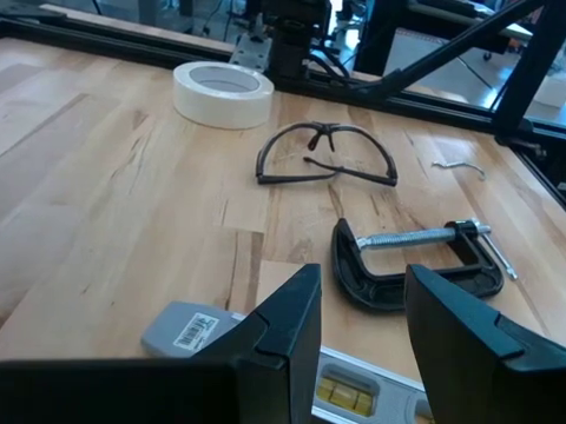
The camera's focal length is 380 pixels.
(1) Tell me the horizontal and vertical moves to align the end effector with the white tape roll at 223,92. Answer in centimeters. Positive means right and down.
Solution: -13.9, -4.0
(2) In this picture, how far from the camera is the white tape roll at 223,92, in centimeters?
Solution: 42.3
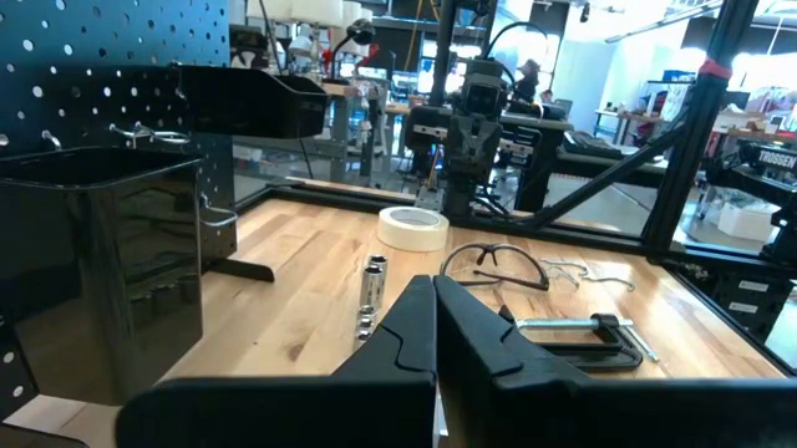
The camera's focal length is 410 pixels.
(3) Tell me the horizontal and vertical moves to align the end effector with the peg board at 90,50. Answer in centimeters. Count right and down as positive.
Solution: -22.2, -7.6
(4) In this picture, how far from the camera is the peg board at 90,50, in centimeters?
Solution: 27.1
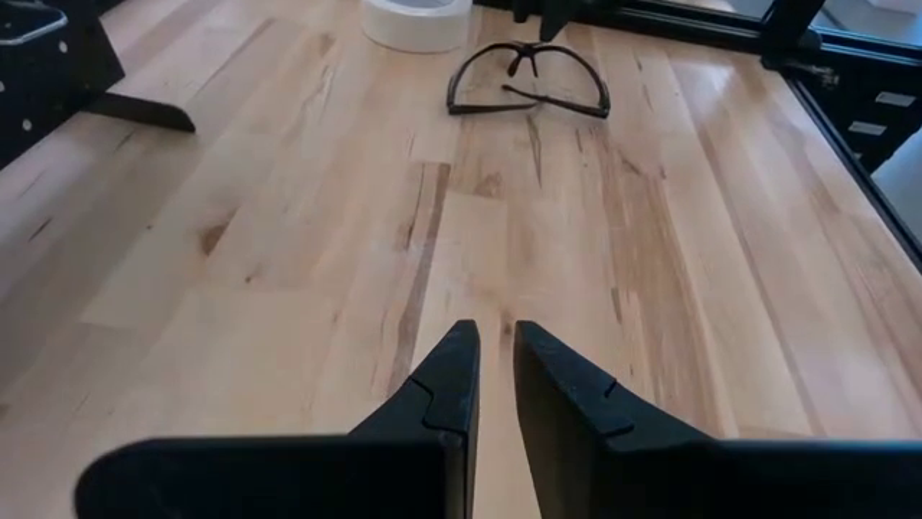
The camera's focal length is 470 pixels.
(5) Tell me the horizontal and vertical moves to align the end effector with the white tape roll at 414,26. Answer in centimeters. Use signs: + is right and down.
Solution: -6.1, -11.9
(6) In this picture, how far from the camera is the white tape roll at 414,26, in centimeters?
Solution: 45.4
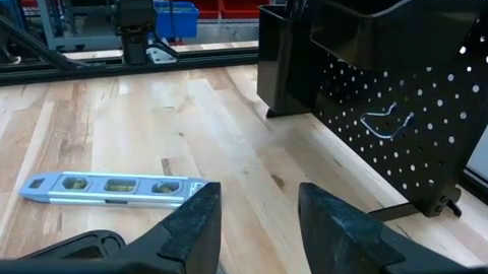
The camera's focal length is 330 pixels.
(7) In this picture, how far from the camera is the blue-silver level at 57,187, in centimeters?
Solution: 37.3
